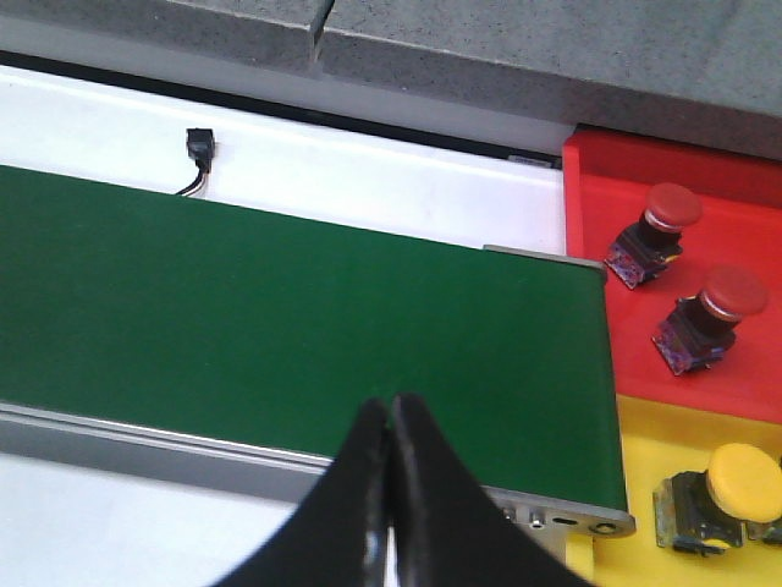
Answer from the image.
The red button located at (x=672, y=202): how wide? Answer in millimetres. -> 35
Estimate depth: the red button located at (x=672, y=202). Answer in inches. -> 16.0
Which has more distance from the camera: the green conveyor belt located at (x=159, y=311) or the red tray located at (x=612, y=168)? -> red tray
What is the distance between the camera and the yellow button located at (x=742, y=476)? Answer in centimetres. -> 29.1
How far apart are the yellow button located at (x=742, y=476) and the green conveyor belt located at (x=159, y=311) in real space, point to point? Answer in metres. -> 0.305
